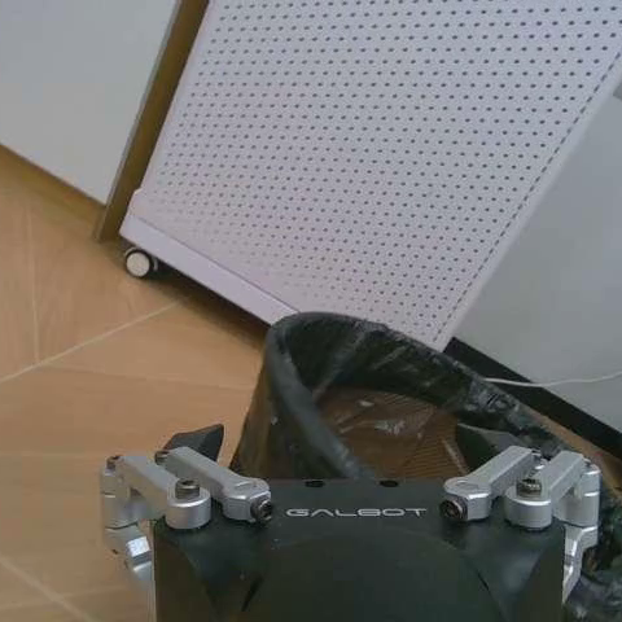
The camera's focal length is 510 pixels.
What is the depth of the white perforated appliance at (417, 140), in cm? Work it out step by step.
Physical size: about 54.1 cm
Opposite edges: (192, 51), (543, 190)
Size in the image = sqrt((543 - 192)^2 + (190 - 51)^2) = 378 px
Distance = focal length * physical size / size in the image = 510 * 54.1 / 378 = 73.0 cm
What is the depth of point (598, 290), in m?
1.182
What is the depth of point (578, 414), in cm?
125.8
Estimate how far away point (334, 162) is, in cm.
73.6
